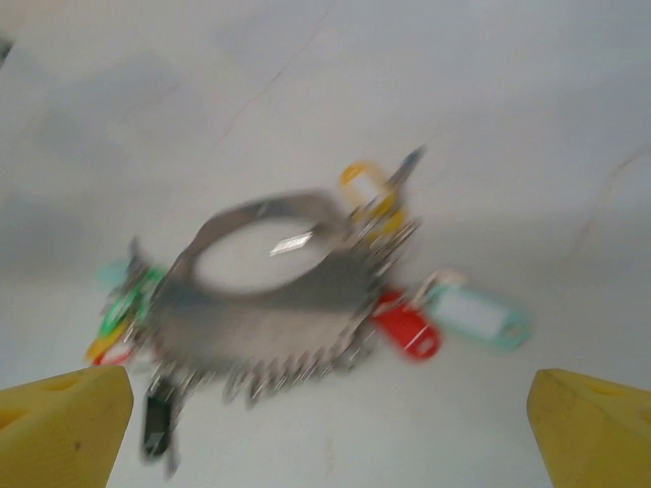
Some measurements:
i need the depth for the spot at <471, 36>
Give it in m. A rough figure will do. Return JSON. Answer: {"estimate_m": 0.26}
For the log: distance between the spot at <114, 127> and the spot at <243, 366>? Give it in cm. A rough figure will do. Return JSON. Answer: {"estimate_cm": 32}
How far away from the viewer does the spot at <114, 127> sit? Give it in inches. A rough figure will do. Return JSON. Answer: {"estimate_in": 17}
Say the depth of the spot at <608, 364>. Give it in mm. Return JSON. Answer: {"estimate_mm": 166}
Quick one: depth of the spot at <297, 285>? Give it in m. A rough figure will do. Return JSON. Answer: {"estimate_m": 0.24}
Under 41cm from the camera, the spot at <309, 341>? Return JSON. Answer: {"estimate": true}
